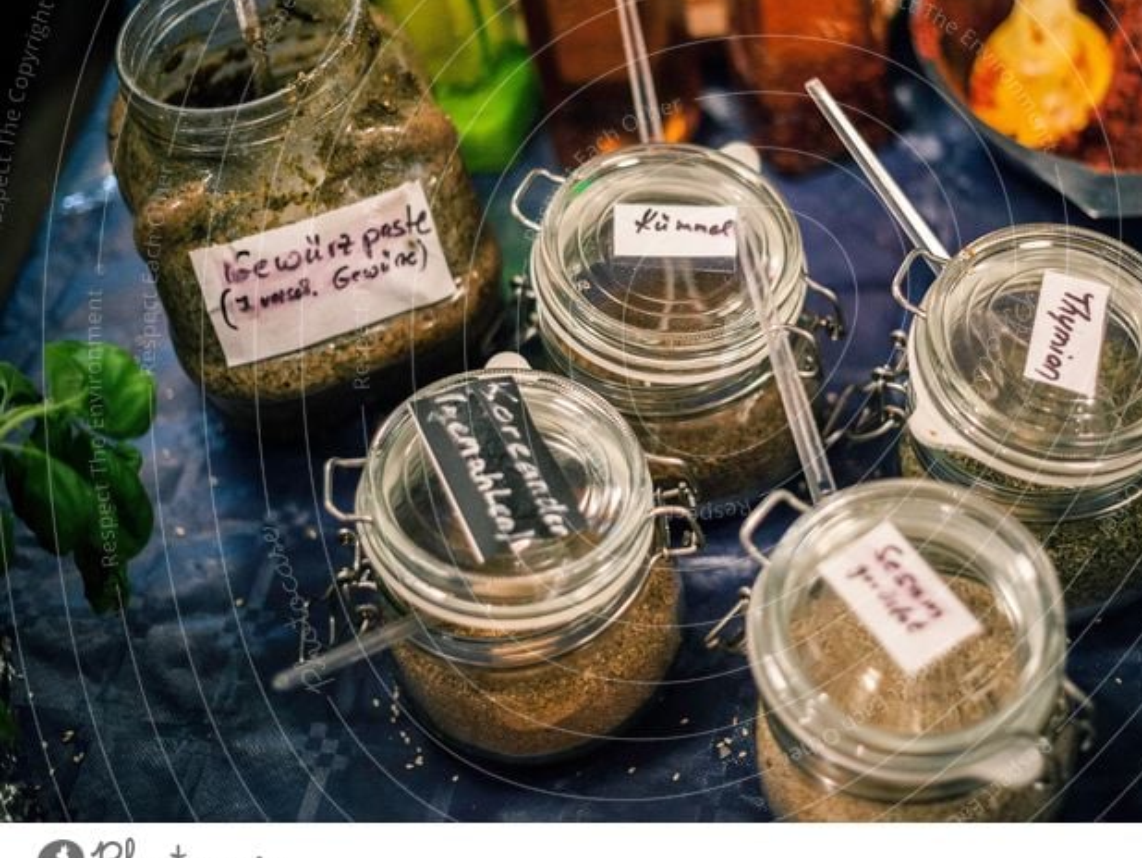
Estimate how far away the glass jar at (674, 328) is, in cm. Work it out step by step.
Edges: (707, 148), (709, 513)
Actual size: about 15.9 cm
Size in pixels = sqrt((709 - 707)^2 + (513 - 148)^2) = 365 px
Focal length: about 1590 px
Distance = focal length * actual size / size in pixels = 1590 * 15.9 / 365 = 69.3 cm
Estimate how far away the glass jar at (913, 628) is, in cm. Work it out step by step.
Edges: (744, 648), (1067, 648)
Actual size: about 12.0 cm
Size in pixels = 1067 - 744 = 323 px
Distance = focal length * actual size / size in pixels = 1590 * 12.0 / 323 = 59.1 cm
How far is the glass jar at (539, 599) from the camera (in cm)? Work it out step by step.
Edges: (449, 375), (605, 738)
Actual size: about 15.7 cm
Size in pixels = sqrt((605 - 449)^2 + (738 - 375)^2) = 395 px
Distance = focal length * actual size / size in pixels = 1590 * 15.7 / 395 = 63.2 cm
